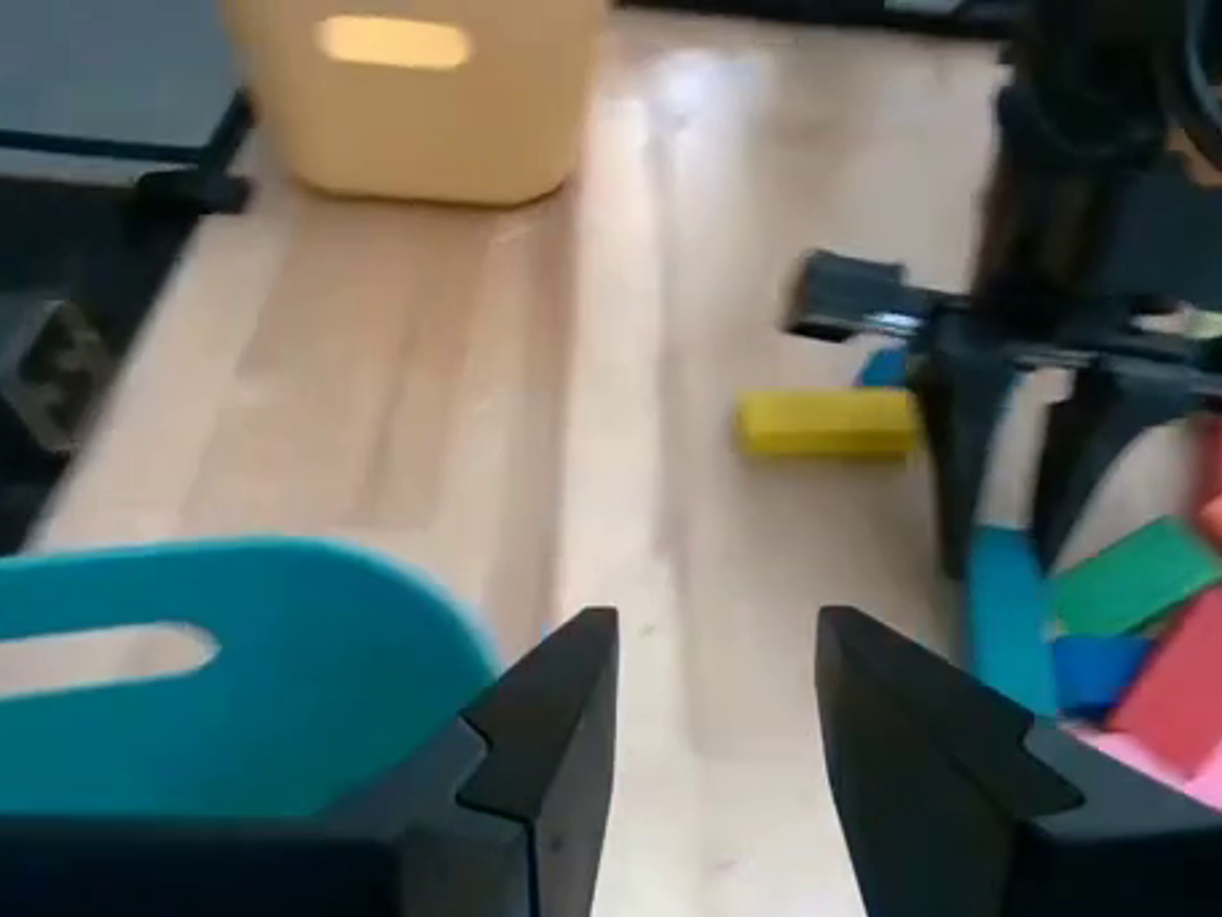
Which of the two, the yellow bin seen at 422,95 or the teal bin seen at 349,666, is further from the camera? Use a full sentence.
Answer:
Comparing the teal bin seen at 349,666 and the yellow bin seen at 422,95, the more distant object is the yellow bin.
need width of the green block seen at 1159,564
Use a full sentence.
Answer:
The width of the green block seen at 1159,564 is 0.031m.
What depth would a depth sensor at the camera report for the green block seen at 1159,564? Use a full sentence.
Answer:
The estimated depth of the green block seen at 1159,564 from the camera is 0.317m.
How long is the green block seen at 1159,564 please? Use a full sentence.
Answer:
Measured along its longest side, the green block seen at 1159,564 is about 0.062m.
need distance the yellow bin seen at 422,95 to the teal bin seen at 349,666
Use a full sentence.
Answer:
The distance of the yellow bin seen at 422,95 from the teal bin seen at 349,666 is about 0.299m.
